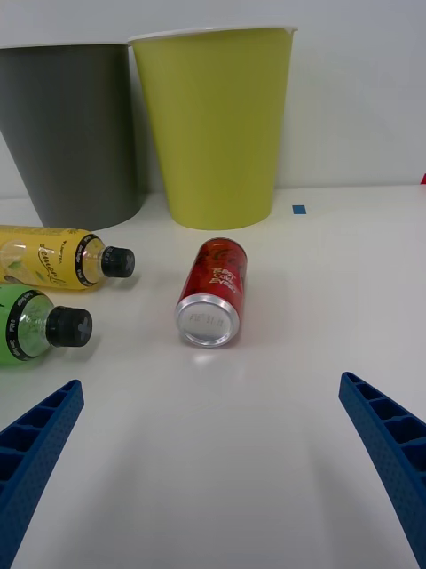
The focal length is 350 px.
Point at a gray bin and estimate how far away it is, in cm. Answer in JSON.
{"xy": [72, 128], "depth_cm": 42.6}
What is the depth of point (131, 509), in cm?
18.8
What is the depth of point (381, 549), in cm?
16.7
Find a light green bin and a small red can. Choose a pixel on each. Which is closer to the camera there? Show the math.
Light green bin: pixel (216, 121), depth ≈ 40.2 cm
Small red can: pixel (211, 291), depth ≈ 26.7 cm
Comparison: 26.7 < 40.2
Closer to the camera: small red can
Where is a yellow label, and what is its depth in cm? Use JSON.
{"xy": [55, 259], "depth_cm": 34.0}
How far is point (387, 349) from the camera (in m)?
0.276
